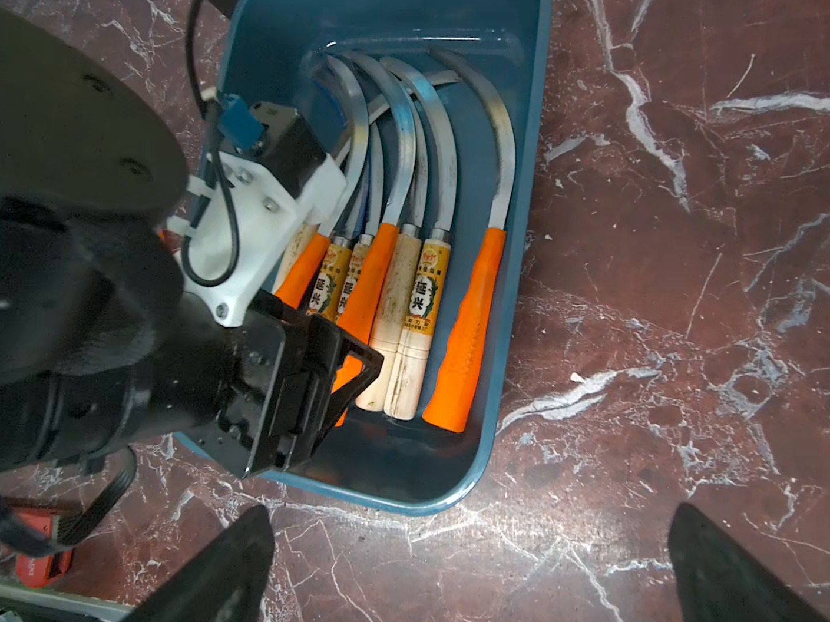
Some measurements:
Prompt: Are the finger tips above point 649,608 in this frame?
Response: Yes.

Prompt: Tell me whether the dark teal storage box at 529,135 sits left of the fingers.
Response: No.

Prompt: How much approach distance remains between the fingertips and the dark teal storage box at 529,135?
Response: Roughly 7.8 inches.

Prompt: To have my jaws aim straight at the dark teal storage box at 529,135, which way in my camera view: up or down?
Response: Up.

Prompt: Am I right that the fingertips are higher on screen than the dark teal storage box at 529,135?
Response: No.

